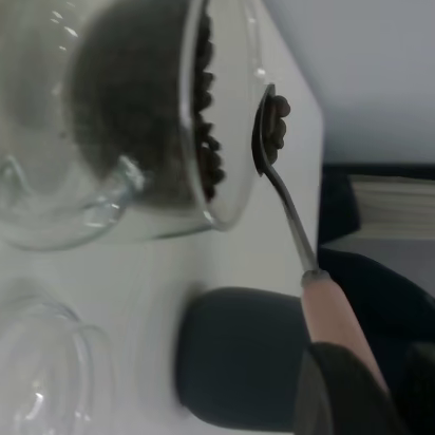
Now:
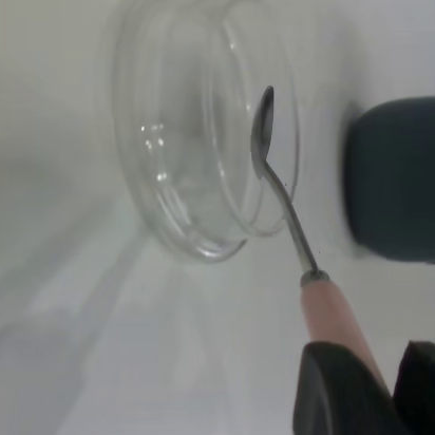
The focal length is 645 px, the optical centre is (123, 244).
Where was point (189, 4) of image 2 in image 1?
[24, 310]
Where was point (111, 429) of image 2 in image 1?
out of view
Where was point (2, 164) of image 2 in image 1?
out of view
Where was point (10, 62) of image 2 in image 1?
out of view
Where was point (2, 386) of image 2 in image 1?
out of view
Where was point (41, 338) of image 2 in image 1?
out of view
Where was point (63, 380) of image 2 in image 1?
out of view
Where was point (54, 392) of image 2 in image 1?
out of view
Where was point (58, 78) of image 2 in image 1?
out of view
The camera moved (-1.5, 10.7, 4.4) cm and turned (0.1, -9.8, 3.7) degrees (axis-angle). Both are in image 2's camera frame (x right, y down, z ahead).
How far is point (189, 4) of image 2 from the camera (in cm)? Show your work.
In image 1: (24, 310)
Lens distortion: small
With the camera's turn undone = (24, 310) rotated by (-0.1, 9.8, -3.7) degrees = (139, 313)
Shift in y = 313 - 4 = 309 px
Pixels from centre = 313 - 244 = 69 px
Depth = (focal length * move down - pixels from centre * move ahead) / shift = (645 * 10.7 - 69 * 4.4) / 309 = (6901.5 - 303.6) / 309 = 6597.9 / 309 = 21.4 cm
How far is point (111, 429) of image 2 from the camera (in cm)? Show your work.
In image 1: out of view, so can't triangulate
Depth by eye: about 17.5 cm
